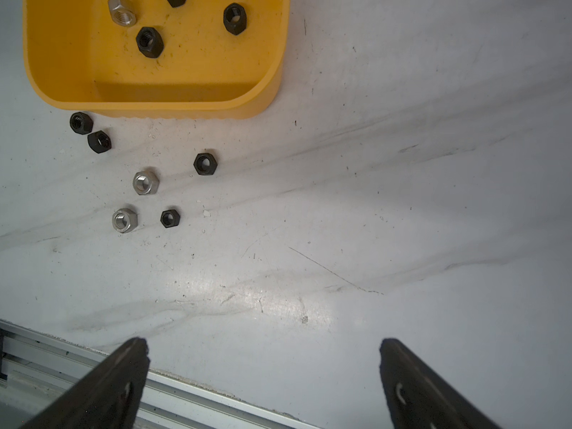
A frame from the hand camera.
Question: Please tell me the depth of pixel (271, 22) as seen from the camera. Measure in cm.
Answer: 23.6 centimetres

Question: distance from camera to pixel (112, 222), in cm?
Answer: 25.5 centimetres

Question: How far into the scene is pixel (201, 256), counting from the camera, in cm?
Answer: 25.8 centimetres

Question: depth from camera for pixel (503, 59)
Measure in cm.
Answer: 22.2 centimetres

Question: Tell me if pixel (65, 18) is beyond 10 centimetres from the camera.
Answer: yes

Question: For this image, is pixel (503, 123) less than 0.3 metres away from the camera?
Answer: yes

